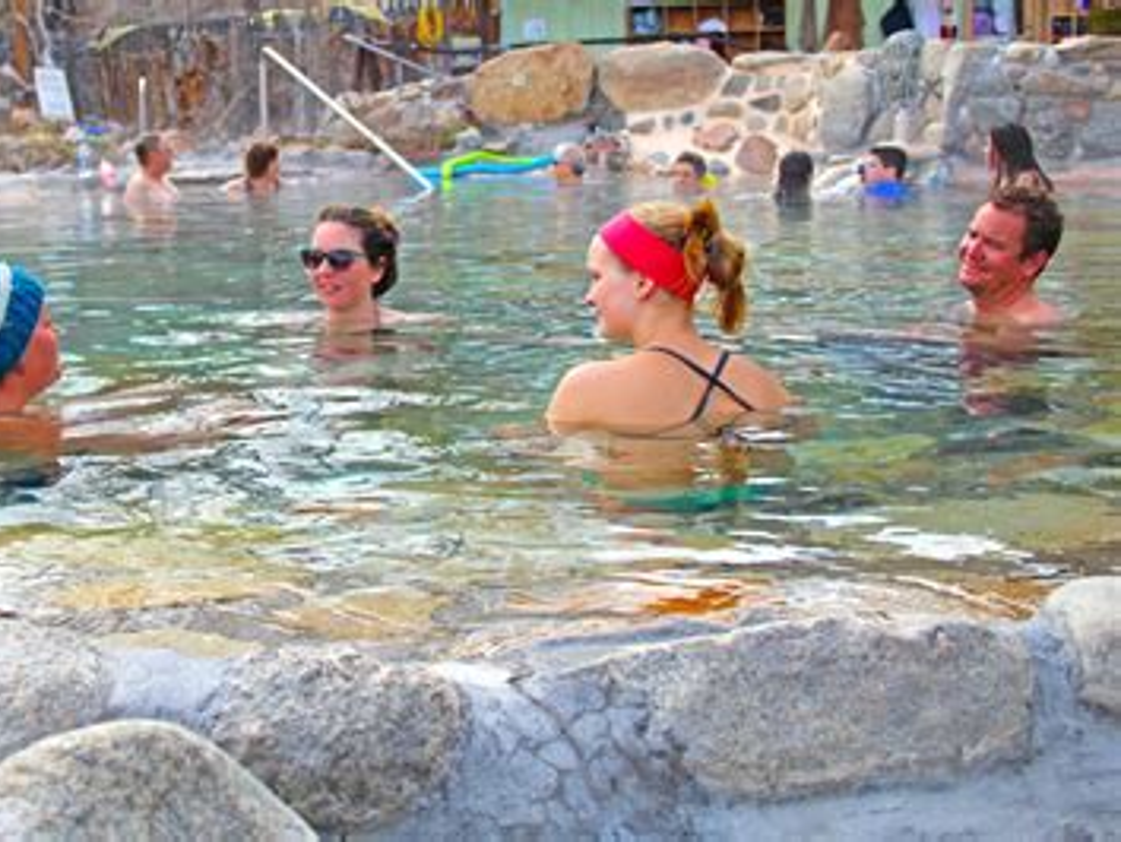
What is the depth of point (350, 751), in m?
2.40
